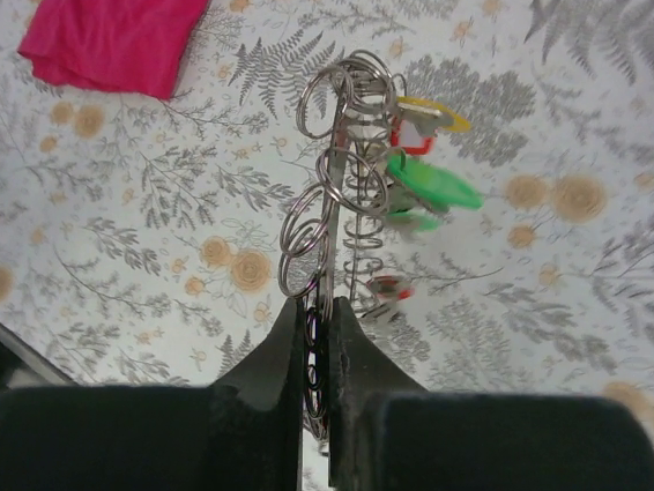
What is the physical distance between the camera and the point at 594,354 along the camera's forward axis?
0.348 m

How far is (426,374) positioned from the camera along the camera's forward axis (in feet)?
1.215

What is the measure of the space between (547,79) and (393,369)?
1.309 feet

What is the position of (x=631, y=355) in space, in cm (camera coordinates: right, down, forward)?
(23.1, 8.4, 34.2)

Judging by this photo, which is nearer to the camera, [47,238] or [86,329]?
[86,329]

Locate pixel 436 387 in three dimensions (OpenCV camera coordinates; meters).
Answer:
(0.089, 0.116, 0.367)

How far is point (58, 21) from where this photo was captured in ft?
1.649

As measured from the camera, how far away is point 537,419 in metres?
0.033

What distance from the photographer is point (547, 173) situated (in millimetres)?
382

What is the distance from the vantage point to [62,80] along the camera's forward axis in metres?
0.500

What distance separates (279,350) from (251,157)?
0.369 metres

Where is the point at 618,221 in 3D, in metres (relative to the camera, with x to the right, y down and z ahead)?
(0.234, -0.019, 0.363)

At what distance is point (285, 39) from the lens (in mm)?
462

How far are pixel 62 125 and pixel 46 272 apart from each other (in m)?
0.167

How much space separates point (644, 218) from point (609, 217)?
2.5 cm

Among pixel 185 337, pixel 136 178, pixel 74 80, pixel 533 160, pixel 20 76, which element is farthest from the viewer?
pixel 20 76

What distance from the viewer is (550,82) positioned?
15.60 inches

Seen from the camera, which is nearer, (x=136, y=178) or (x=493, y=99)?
(x=493, y=99)

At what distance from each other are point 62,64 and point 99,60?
0.160ft

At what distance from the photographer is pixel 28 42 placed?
20.20 inches

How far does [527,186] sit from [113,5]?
473 millimetres

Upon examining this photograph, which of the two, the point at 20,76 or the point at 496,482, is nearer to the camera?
the point at 496,482

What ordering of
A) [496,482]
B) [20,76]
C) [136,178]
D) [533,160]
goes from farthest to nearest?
[20,76], [136,178], [533,160], [496,482]
